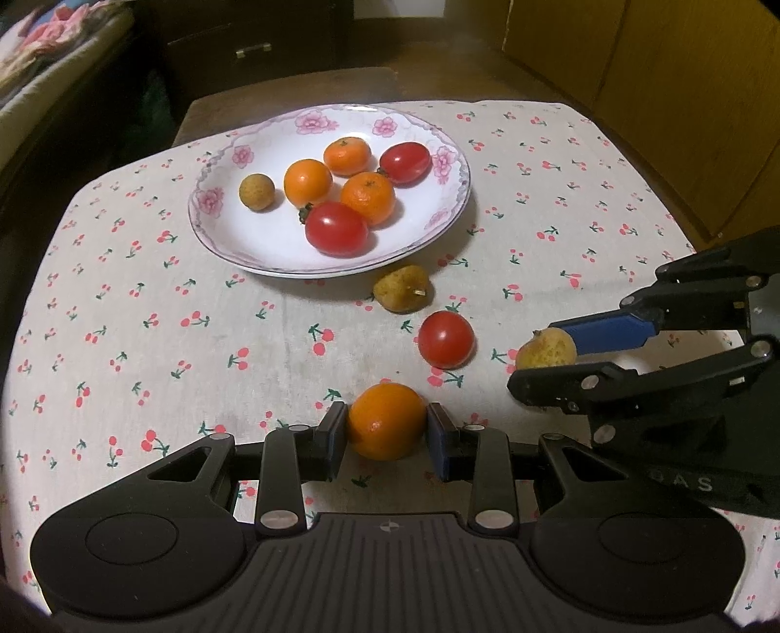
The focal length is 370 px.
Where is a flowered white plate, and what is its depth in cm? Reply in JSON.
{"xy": [266, 242], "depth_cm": 21.9}
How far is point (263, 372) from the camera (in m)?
0.186
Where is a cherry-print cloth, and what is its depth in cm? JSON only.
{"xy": [150, 345], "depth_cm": 18.9}
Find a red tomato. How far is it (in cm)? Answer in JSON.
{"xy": [445, 339], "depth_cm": 17.6}
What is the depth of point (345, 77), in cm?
39.5
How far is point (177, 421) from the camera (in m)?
0.169
